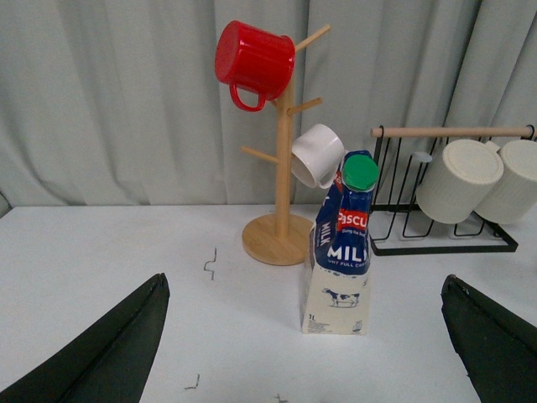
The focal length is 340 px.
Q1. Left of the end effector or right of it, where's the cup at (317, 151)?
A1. right

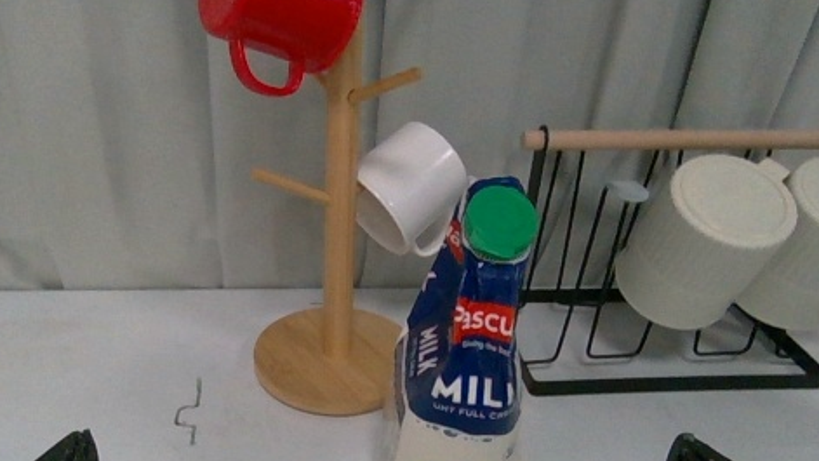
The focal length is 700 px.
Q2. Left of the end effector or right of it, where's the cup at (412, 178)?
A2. right

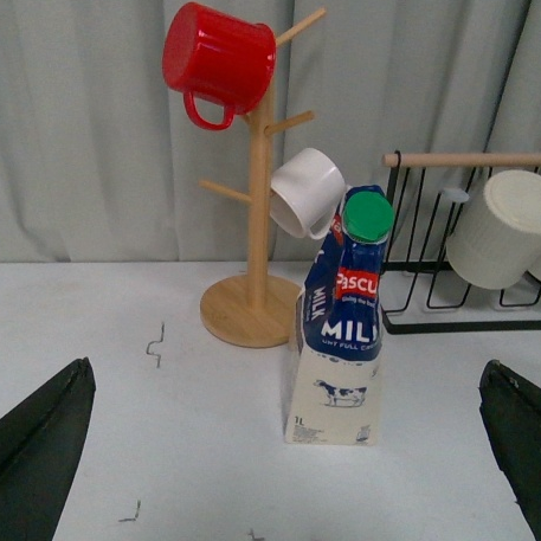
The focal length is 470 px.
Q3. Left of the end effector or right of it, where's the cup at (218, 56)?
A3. left

